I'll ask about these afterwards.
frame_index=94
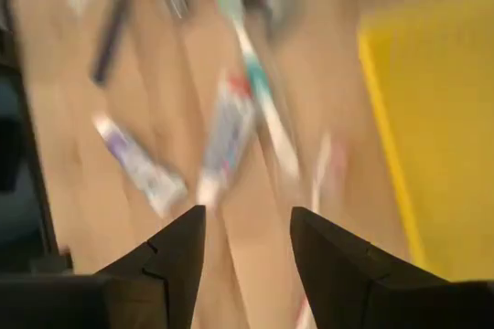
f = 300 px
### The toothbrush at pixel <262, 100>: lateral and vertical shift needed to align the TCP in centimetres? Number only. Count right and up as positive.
(+1.6, +2.3)

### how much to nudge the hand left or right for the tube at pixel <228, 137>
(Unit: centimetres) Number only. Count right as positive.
-1.0

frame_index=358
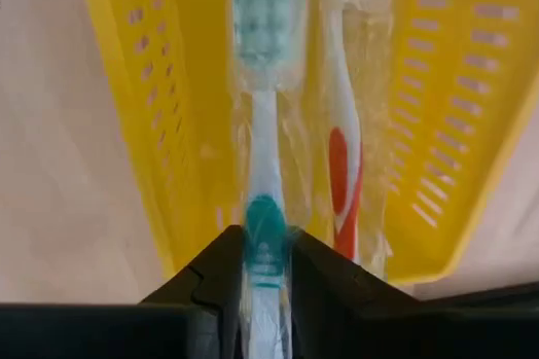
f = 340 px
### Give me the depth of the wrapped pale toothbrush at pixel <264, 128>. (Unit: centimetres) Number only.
9.4

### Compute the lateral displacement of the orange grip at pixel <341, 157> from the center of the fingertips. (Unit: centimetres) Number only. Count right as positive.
+2.3

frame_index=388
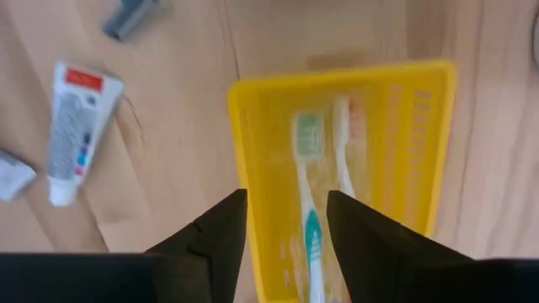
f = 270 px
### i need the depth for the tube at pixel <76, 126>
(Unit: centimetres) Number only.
17.6

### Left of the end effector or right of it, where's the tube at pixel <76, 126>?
left

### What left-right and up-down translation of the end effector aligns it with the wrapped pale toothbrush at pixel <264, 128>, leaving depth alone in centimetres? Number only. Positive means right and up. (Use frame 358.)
(-0.3, +3.7)

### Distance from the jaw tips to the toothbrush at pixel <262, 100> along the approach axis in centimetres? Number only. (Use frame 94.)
13.4

